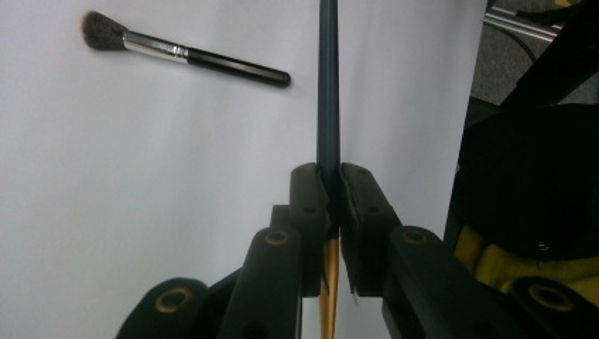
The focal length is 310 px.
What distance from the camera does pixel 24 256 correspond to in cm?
18.1

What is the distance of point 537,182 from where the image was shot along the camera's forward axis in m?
0.264

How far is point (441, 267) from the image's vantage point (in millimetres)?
53

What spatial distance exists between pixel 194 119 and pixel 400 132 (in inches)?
5.83

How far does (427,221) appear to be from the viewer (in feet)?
0.685

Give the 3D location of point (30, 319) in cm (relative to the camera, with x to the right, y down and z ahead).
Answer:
(-15.3, 8.5, 17.3)

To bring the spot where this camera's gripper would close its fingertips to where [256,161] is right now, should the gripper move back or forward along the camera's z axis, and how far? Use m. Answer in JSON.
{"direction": "forward", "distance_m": 0.096}

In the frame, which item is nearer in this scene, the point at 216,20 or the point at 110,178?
the point at 110,178

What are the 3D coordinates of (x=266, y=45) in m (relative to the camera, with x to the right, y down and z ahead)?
(-0.026, -0.095, 0.234)

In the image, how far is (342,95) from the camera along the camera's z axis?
22.9 centimetres

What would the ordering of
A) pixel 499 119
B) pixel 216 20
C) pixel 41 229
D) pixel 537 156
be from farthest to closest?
pixel 499 119
pixel 537 156
pixel 216 20
pixel 41 229

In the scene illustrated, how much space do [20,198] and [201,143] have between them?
11.4cm

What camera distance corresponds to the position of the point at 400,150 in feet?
0.724

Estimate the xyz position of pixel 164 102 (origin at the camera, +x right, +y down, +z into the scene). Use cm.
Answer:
(-9.5, -4.7, 21.4)

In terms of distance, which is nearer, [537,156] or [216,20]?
[216,20]

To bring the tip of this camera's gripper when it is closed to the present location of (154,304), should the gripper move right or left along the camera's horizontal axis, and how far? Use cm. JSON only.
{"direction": "left", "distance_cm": 3.4}

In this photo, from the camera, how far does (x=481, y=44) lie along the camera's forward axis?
0.984m

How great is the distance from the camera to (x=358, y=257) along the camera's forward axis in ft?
0.233

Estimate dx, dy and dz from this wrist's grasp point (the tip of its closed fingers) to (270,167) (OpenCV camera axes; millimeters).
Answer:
(-29, -9, 96)

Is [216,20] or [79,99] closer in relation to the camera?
[79,99]

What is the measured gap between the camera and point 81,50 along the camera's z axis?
219 millimetres

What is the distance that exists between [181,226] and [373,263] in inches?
6.08

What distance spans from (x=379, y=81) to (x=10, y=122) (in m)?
0.257

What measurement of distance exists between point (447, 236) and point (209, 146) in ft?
0.780

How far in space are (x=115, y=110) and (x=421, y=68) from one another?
22.9 cm

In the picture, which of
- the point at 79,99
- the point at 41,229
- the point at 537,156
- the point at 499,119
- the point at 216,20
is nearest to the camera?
the point at 41,229

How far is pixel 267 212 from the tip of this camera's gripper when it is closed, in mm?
95
